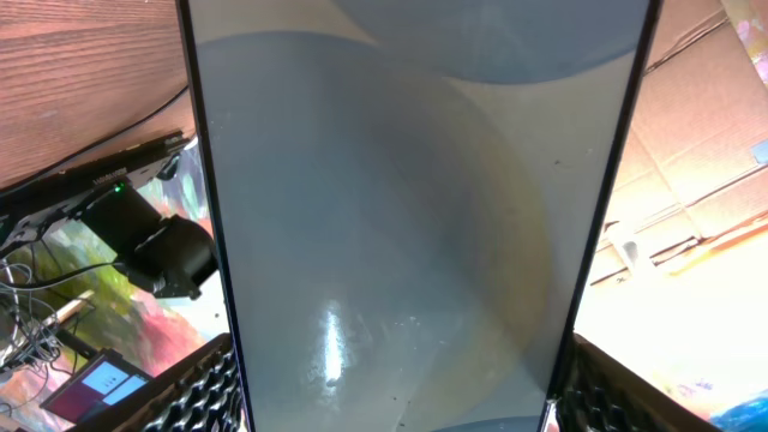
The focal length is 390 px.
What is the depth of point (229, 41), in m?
0.065
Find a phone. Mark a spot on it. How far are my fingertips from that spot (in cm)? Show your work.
Where the fingertips would meet: at (381, 354), depth ≈ 9.5 cm
Phone: at (414, 120), depth ≈ 7.1 cm
Ahead = object depth − fingertip depth = 7.1 − 9.5 = -2.4 cm
Right of the fingertips ≈ 0.6 cm
Down from the fingertips ≈ -5.1 cm
Total distance = √(ahead² + right² + down²) = √((-2.4)² + 0.6² + (-5.1)²) = 5.7 cm
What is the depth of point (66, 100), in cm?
29.3
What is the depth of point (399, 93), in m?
0.069
